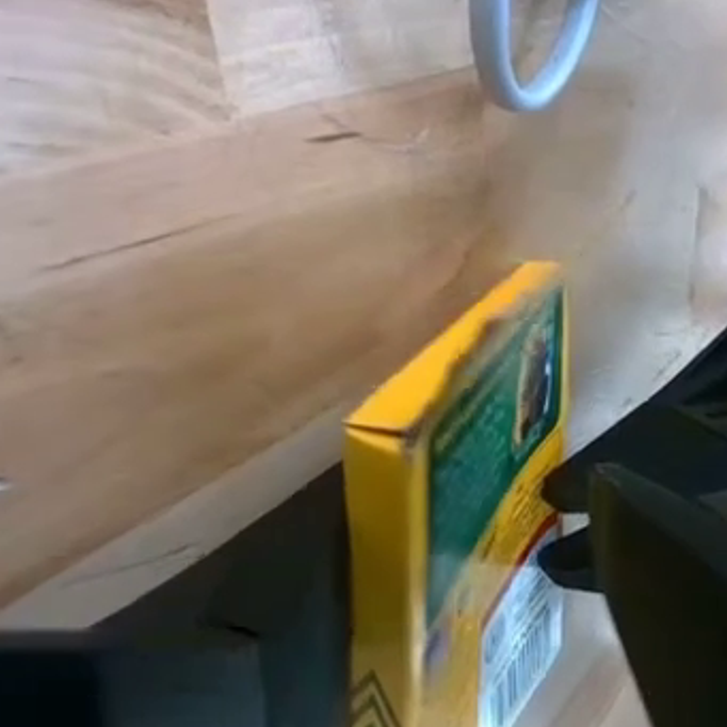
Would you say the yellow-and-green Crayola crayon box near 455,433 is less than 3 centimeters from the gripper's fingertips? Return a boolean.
true
